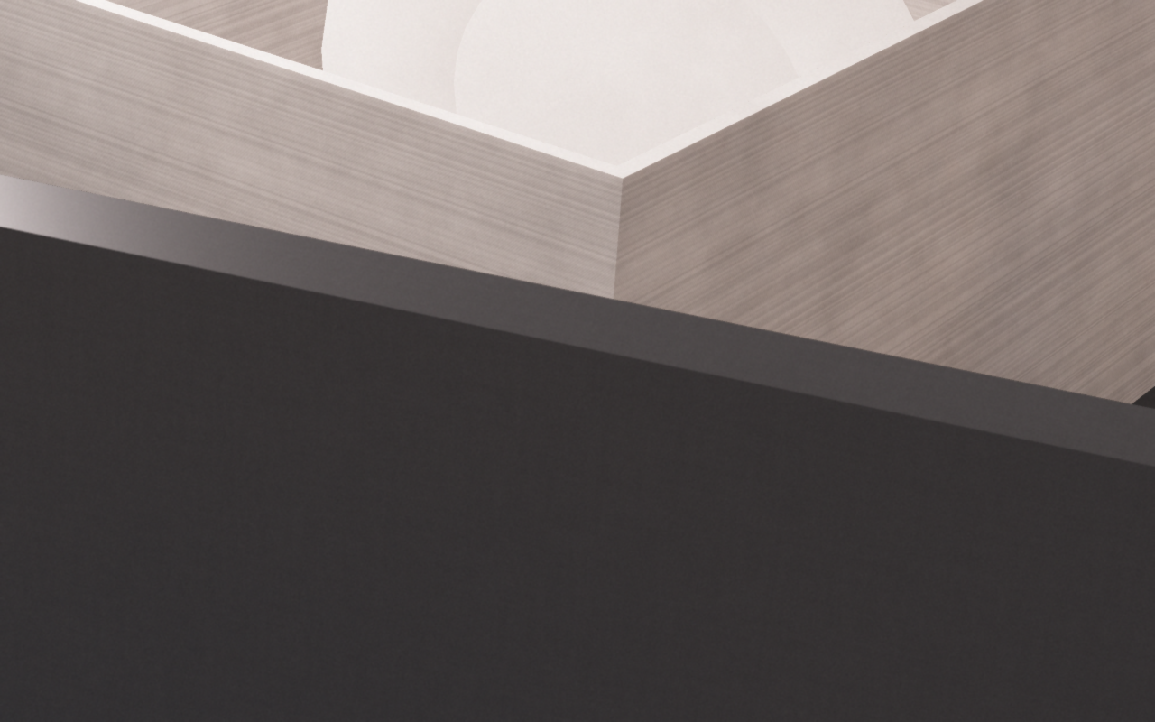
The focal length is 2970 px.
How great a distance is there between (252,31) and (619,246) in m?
0.510

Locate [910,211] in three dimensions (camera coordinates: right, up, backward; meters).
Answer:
(0.111, 0.050, -0.983)

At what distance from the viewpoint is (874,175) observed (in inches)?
37.49

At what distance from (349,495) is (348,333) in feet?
0.100

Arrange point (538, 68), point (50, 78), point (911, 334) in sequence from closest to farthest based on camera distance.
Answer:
1. point (50, 78)
2. point (911, 334)
3. point (538, 68)

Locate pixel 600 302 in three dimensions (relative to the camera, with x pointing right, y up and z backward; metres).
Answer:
(0.004, 0.010, -0.493)

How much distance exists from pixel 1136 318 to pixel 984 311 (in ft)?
0.500

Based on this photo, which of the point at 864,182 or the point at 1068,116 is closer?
the point at 864,182

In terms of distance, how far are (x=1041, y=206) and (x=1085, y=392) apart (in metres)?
0.120

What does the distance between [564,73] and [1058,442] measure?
0.656 m

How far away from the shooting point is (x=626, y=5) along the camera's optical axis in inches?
44.01

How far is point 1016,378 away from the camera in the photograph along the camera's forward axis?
110.5 cm

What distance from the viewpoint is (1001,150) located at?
102.9 cm

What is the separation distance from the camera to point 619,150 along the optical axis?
109.1 centimetres

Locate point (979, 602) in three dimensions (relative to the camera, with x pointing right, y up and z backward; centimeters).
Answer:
(6.4, -3.8, -47.1)

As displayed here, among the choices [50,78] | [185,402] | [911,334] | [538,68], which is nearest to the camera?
[185,402]

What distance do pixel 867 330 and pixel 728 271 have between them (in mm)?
108

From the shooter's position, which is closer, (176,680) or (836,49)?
(176,680)

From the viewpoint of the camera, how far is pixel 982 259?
1.044m

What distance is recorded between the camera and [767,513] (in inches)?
18.81

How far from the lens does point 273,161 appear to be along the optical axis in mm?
896

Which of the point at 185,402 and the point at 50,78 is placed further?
the point at 50,78

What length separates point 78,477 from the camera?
521 millimetres
